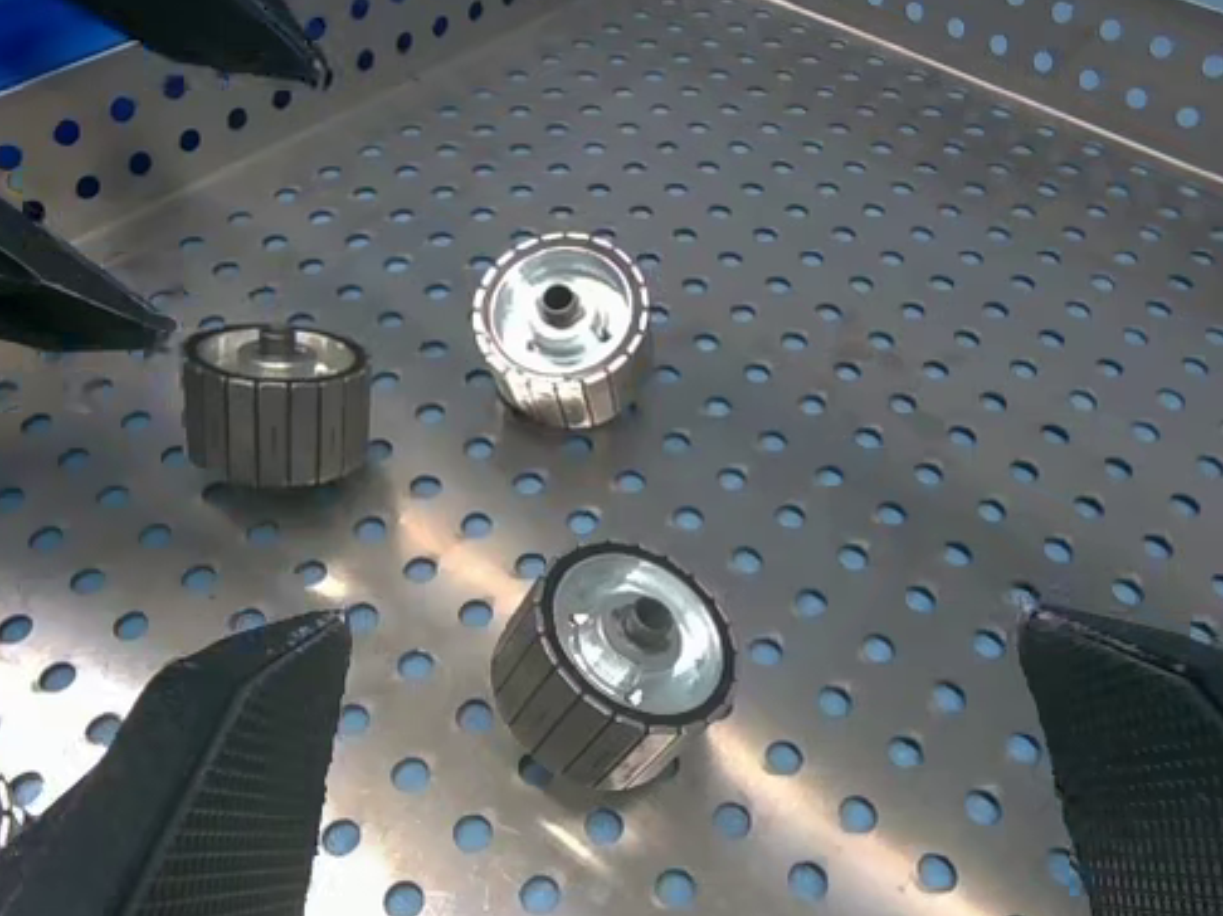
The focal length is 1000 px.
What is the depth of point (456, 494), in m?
0.232
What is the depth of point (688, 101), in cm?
34.7
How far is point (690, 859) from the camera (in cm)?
17.8
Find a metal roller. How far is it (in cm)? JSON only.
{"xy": [617, 660], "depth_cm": 16.8}
